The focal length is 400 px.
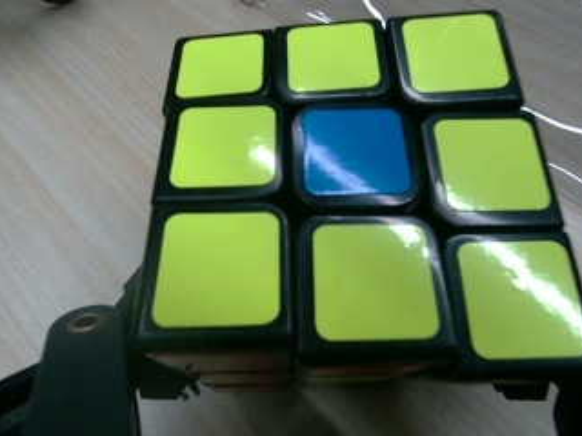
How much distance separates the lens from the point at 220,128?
0.077 m

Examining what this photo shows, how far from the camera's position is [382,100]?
8.0 centimetres

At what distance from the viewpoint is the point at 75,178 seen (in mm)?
127

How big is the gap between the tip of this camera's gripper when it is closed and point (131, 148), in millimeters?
72

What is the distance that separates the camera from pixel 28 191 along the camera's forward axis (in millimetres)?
125

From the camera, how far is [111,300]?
0.359 feet

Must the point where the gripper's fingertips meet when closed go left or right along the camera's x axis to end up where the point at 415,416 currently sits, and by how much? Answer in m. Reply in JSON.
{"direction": "right", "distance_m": 0.021}

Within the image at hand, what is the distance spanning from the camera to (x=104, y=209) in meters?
0.122

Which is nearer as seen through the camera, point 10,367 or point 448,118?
point 448,118

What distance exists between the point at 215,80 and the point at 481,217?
58 millimetres

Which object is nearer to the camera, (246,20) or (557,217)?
(557,217)

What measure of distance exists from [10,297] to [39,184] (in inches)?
1.44

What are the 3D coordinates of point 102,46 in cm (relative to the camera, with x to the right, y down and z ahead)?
(-7.3, -6.7, 15.3)

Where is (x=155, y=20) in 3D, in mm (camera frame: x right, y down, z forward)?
(-55, -80, 160)

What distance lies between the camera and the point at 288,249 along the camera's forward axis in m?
0.066

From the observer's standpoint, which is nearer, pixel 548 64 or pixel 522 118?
pixel 522 118

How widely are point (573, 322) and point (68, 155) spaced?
14.2 centimetres

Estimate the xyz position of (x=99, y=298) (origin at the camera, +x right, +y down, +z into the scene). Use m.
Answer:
(-0.053, 0.022, 0.110)

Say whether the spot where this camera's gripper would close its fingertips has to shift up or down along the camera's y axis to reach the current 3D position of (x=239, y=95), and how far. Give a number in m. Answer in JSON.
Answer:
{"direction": "up", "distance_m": 0.031}

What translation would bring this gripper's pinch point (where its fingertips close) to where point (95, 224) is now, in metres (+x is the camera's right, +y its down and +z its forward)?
(-0.069, -0.005, 0.007)

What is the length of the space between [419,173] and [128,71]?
0.123 m

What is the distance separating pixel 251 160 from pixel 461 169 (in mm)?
38

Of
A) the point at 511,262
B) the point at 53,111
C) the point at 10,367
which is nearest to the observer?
the point at 511,262

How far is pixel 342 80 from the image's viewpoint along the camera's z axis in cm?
8.0

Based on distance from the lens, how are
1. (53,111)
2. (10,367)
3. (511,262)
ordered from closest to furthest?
(511,262) → (10,367) → (53,111)

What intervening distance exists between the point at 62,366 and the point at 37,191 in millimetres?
84

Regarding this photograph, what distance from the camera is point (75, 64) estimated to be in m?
0.149
